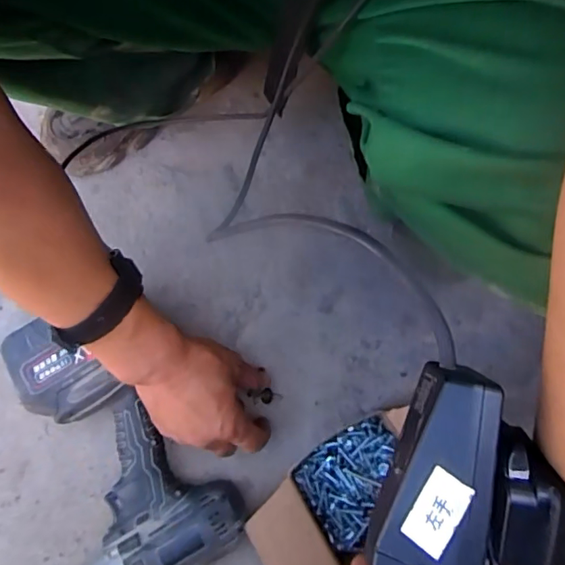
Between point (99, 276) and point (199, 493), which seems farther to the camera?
point (199, 493)

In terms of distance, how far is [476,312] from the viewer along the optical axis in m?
0.534

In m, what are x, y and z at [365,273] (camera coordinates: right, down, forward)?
(0.087, -0.012, 0.540)

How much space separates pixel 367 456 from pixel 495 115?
0.367 metres

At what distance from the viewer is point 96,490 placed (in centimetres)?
48.1

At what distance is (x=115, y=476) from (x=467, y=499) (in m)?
0.414

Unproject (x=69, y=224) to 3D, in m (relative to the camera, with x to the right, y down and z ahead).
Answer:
(-0.137, -0.038, 0.303)

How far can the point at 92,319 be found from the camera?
13.07 inches

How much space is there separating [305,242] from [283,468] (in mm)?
228

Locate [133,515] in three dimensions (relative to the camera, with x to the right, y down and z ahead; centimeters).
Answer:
(-12.9, 19.8, 43.7)

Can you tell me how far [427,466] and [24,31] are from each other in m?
0.315

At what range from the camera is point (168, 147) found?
0.557 meters

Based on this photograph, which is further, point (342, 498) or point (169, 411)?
point (342, 498)

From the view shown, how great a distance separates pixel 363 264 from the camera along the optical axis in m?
0.542

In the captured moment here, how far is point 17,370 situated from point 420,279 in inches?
16.00

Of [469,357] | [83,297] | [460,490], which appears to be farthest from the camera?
[469,357]

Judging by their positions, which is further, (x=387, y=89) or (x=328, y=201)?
(x=328, y=201)

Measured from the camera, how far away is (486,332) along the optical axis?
1.738ft

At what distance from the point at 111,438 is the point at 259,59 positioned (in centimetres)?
45.5

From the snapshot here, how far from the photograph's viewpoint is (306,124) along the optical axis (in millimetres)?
563

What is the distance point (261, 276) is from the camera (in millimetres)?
535

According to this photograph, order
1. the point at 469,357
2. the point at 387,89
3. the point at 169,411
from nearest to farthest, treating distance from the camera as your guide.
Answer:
the point at 387,89 < the point at 169,411 < the point at 469,357

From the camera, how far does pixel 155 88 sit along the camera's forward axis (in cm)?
46.1
